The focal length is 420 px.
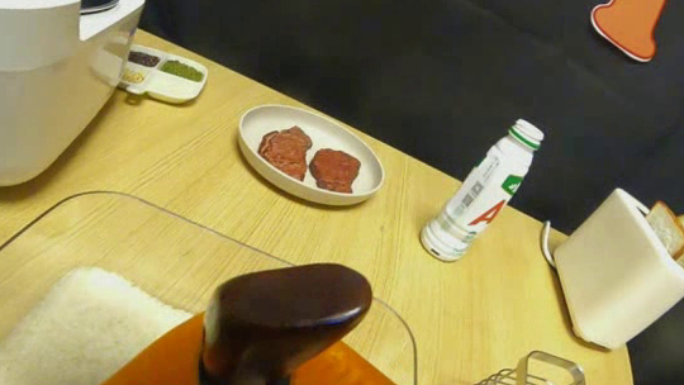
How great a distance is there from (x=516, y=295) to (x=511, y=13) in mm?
503

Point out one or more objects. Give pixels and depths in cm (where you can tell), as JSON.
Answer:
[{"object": "glass dish", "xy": [88, 253]}, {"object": "wooden spoon", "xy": [285, 319], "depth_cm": 7.7}]

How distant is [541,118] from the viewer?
2.251 feet

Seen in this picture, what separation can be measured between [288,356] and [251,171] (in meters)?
0.399

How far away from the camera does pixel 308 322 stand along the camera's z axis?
7.8 centimetres

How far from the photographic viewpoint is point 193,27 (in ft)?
2.279

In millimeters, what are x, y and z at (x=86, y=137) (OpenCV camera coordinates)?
(-281, -64, 383)

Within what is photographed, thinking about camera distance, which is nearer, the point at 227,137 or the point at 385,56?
the point at 227,137

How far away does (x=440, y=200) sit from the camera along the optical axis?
0.608 metres

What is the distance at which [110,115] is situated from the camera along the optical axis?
43.6cm

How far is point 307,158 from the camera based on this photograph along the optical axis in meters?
0.546

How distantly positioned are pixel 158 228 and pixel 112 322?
0.462 ft

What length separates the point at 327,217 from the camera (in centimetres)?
45.9

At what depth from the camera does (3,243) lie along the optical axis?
22.0cm

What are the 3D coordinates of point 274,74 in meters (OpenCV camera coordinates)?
(-0.124, -0.254, 0.733)

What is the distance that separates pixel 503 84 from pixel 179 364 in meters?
0.713

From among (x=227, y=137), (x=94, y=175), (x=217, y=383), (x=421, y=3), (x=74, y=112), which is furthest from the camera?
(x=421, y=3)

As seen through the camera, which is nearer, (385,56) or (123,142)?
(123,142)
